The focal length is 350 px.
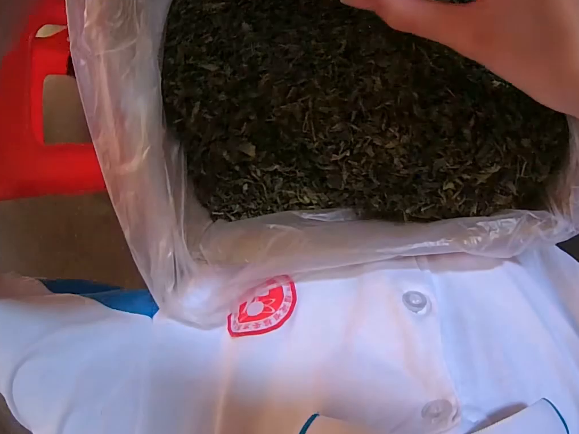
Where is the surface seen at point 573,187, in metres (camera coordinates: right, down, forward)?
(0.173, -0.019, 0.163)

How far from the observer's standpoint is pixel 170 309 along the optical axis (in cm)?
20.4

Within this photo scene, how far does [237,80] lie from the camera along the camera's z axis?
21.0 cm

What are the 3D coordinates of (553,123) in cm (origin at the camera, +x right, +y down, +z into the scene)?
(15.4, -5.8, 16.0)

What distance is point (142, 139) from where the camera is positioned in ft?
0.591

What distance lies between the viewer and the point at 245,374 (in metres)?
0.175

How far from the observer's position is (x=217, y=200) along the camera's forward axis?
258mm

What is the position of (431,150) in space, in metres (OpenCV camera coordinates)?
(0.077, -0.037, 0.177)

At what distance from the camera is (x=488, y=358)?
15.3cm

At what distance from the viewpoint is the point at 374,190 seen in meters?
0.215

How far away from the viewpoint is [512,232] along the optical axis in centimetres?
17.3

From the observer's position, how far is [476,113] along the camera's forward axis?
0.560 feet

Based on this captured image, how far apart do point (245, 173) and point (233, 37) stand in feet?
0.304

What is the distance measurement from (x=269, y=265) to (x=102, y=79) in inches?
5.88
